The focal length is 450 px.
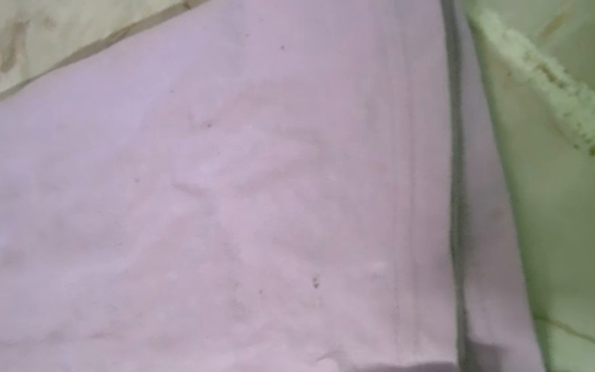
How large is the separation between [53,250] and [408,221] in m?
0.167

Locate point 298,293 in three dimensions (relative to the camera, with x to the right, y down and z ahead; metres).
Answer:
(0.001, 0.034, 0.150)

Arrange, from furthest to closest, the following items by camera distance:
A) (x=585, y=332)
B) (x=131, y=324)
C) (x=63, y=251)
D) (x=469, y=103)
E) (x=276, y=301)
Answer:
(x=63, y=251)
(x=131, y=324)
(x=276, y=301)
(x=469, y=103)
(x=585, y=332)

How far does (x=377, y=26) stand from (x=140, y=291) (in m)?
0.132

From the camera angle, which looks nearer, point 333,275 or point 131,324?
point 333,275

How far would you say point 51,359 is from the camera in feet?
0.714

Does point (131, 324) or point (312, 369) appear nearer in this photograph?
point (312, 369)

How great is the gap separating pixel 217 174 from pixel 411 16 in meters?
0.086

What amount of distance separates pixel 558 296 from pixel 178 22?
0.162 meters

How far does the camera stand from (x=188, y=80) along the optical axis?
18.2 cm

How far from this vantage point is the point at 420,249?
0.129 m

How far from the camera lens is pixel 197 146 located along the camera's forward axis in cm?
17.8

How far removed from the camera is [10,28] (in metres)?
0.265

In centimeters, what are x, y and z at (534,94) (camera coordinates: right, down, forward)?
(6.8, -2.5, 11.8)

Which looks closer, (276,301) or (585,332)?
(585,332)

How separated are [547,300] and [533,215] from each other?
0.023m

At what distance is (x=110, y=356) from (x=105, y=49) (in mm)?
119

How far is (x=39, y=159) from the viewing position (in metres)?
0.231

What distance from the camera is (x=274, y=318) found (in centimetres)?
15.4

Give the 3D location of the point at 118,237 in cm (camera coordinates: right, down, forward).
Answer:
(-7.1, 2.1, 20.0)

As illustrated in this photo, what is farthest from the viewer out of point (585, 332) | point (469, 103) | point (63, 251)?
point (63, 251)

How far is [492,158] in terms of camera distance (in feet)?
0.404

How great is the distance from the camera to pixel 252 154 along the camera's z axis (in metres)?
0.164
